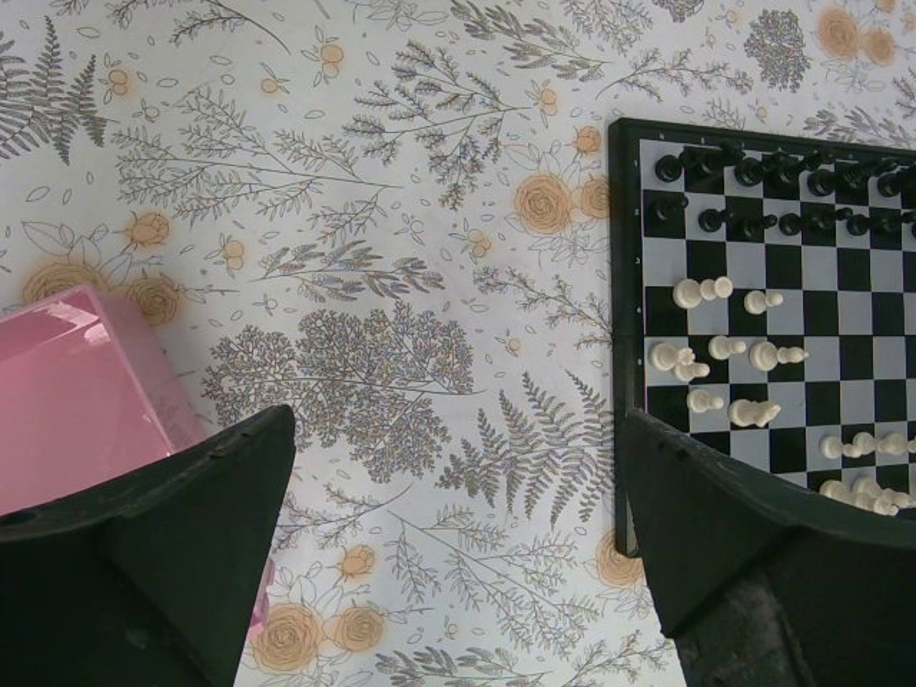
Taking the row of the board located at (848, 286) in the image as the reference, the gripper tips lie below it.
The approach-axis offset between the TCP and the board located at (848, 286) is 8in.
